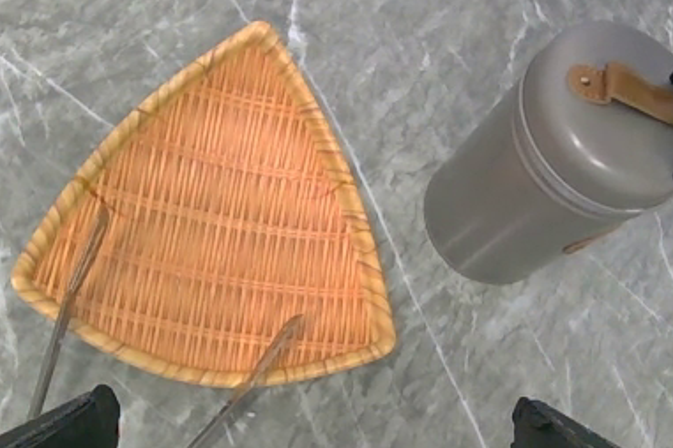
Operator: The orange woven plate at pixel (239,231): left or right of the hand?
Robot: Left.
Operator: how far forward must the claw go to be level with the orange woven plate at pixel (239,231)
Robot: 0.263 m.
